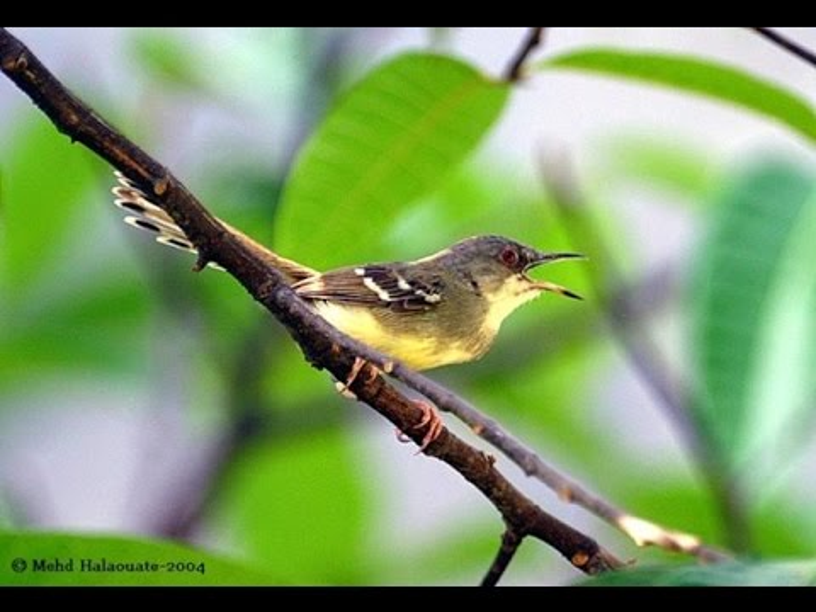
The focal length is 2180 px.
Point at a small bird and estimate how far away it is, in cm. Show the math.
Position in the image: (398, 291)
Endpoints: (126, 220), (578, 298)
Span in the image = sqrt((578 - 126)^2 + (298 - 220)^2) = 459 px
Physical span ≈ 13.6 cm
Distance from the camera = focal length * physical span / span in the image = 2180 * 13.6 / 459 = 64.6 cm
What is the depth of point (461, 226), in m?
0.672
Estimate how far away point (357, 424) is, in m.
0.663
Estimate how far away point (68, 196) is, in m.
0.666
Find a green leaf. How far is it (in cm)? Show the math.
Position in the image: (383, 155)
Endpoints: (283, 252), (473, 68)
Span in the image = sqrt((473 - 283)^2 + (252 - 68)^2) = 264 px
Physical span ≈ 6.3 cm
Distance from the camera = focal length * physical span / span in the image = 2180 * 6.3 / 264 = 52.0 cm
